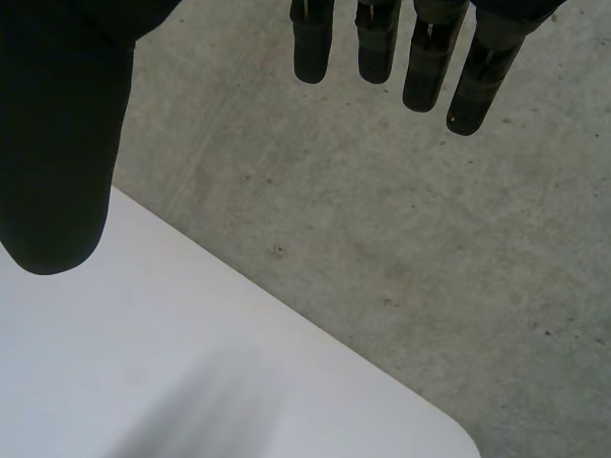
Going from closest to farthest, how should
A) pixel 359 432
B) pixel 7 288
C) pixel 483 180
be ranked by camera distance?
pixel 7 288 < pixel 359 432 < pixel 483 180

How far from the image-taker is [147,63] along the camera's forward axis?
2.263 feet

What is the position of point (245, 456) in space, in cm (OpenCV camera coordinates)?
(-5.5, 20.7, 36.3)

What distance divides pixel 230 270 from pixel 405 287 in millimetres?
299

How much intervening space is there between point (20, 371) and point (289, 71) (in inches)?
21.26

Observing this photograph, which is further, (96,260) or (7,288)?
(96,260)

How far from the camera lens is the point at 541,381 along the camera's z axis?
2.143 feet

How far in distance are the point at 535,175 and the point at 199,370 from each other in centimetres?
54.7

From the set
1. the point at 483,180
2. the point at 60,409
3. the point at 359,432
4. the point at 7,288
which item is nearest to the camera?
the point at 60,409

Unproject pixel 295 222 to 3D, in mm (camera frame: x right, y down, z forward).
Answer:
(-17, -10, 686)

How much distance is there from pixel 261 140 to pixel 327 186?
5.37 inches

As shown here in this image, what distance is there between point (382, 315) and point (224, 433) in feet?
1.226

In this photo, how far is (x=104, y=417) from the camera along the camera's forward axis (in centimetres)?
31.7

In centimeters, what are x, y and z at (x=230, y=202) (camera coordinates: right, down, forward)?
(-13.1, -4.6, 70.2)

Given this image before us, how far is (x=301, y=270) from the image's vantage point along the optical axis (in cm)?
69.7

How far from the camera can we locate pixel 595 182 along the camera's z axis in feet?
1.946

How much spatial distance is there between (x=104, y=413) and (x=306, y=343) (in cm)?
34.6

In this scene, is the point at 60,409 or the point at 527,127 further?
the point at 527,127

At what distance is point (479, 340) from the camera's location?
26.01 inches

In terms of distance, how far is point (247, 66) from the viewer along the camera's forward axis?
0.661 meters

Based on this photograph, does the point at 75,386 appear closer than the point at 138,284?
Yes

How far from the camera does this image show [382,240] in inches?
26.15

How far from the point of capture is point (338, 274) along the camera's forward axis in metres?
0.686
